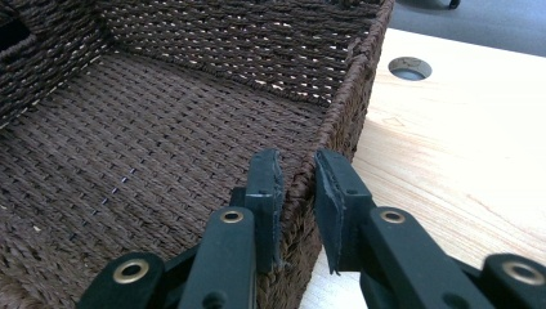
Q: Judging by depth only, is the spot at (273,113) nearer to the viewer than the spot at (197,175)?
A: No.
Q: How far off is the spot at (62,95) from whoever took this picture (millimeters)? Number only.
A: 340
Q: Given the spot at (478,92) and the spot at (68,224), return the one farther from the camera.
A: spot at (478,92)
